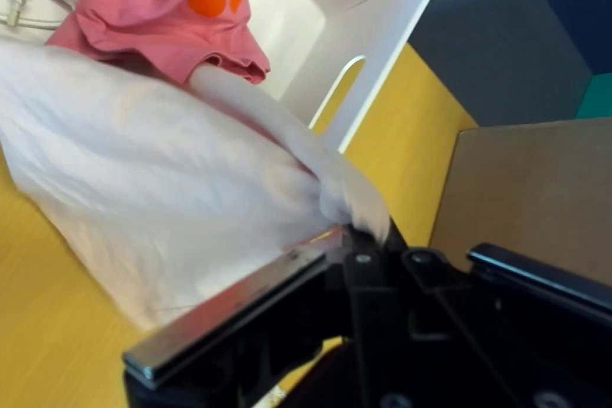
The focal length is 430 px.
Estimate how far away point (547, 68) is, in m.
1.92
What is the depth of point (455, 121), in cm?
62.8
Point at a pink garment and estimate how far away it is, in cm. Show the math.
Position in the image: (177, 26)
Edges: (53, 34), (251, 34)
Size in the image = 251 - 53 = 198 px
Actual size: about 16.5 cm
Distance = focal length * actual size / size in the image = 430 * 16.5 / 198 = 35.8 cm
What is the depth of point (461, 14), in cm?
161.8
